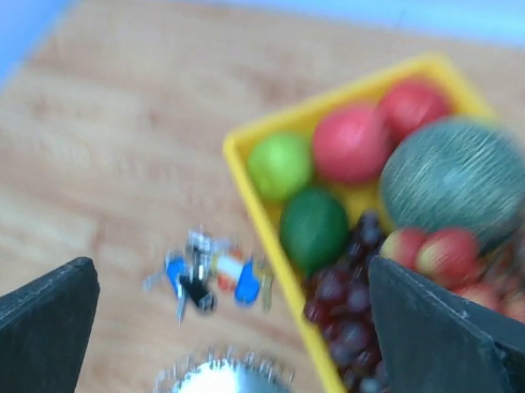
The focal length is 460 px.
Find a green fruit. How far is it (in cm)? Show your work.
Position in the image: (280, 162)
Edge pixels: (251, 180), (310, 151)
Apparent size = sqrt((310 - 251)^2 + (180 - 151)^2) = 66 px
Actual size: about 6.4 cm
Distance from the camera = focal length * actual size / apparent size = 460 * 6.4 / 66 = 44.6 cm
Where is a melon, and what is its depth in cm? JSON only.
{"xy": [456, 171], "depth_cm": 34.5}
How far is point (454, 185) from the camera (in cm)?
34.4
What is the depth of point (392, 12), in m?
0.62
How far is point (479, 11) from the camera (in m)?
0.56
